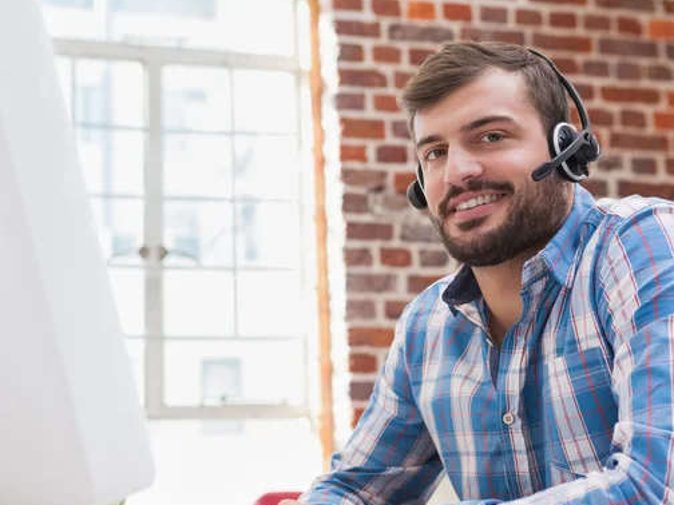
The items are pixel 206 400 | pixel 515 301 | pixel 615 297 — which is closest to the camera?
pixel 615 297

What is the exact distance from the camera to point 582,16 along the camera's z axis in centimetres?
308

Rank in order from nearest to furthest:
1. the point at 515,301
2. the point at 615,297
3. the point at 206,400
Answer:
the point at 615,297
the point at 515,301
the point at 206,400

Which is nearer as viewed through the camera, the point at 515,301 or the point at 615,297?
the point at 615,297

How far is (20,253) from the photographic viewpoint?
33cm

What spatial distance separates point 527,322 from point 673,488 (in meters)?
0.37

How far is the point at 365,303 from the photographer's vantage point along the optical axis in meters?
2.72

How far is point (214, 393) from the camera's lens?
2917 mm

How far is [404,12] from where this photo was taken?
2.91 metres

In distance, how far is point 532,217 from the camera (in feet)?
4.52

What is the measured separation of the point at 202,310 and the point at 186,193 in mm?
379

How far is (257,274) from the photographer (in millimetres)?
3013

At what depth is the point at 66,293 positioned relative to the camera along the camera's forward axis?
1.12 feet

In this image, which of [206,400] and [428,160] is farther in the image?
[206,400]

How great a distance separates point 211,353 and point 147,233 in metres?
0.42

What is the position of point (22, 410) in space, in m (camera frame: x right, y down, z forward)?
(-0.11, 0.06, 0.34)

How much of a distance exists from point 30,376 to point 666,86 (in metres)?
3.06

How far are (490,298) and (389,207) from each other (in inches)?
54.3

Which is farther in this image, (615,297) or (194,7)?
(194,7)

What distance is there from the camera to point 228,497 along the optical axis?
2.79m

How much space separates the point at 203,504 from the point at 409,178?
114 cm

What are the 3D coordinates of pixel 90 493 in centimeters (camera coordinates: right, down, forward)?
(-9, 9, 34)

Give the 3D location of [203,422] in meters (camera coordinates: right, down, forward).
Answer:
(-0.41, 0.52, 2.89)
